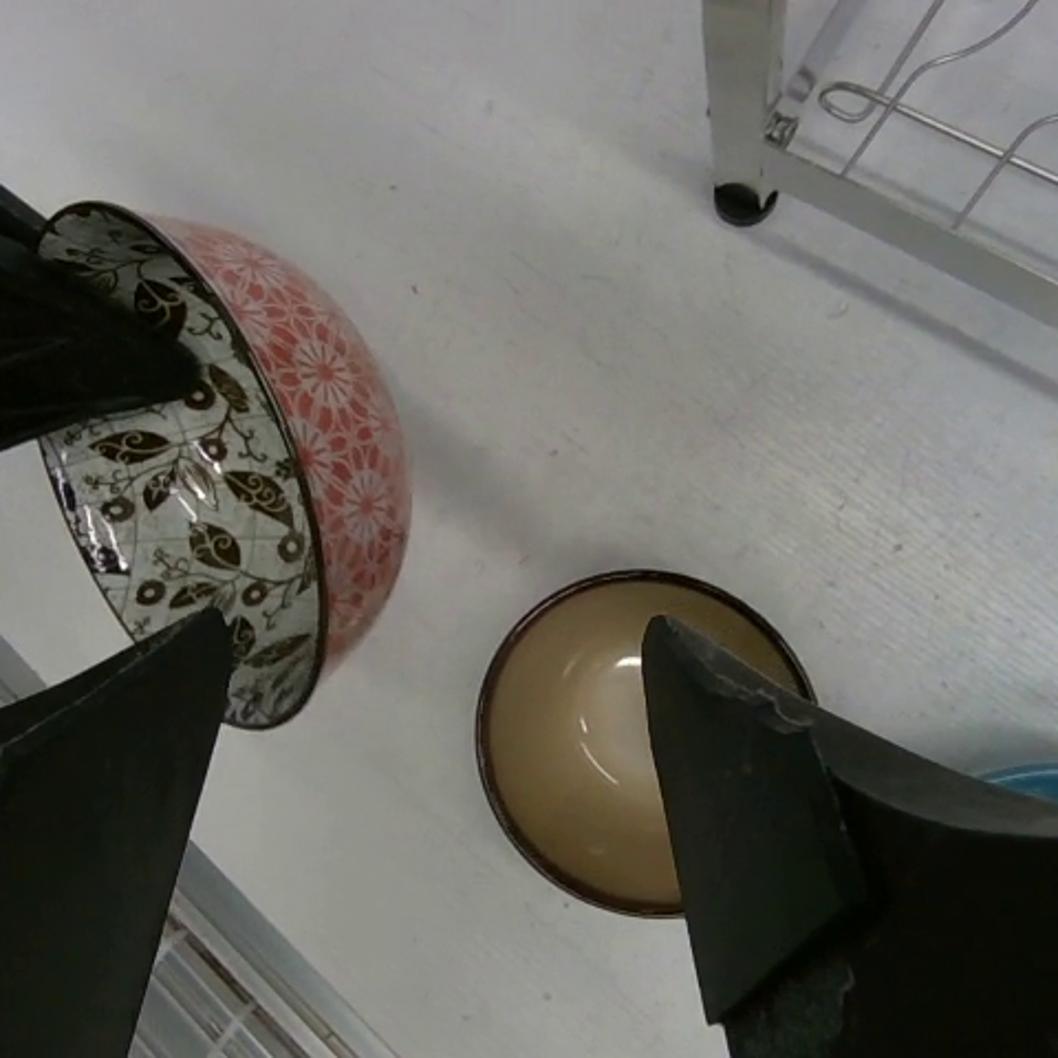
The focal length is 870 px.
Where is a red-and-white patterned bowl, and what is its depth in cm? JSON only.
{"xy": [316, 362], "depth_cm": 15.8}
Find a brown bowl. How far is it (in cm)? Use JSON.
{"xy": [565, 743], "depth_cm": 33.1}
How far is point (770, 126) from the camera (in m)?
0.263
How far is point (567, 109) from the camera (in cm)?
35.3
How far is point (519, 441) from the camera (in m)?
0.357
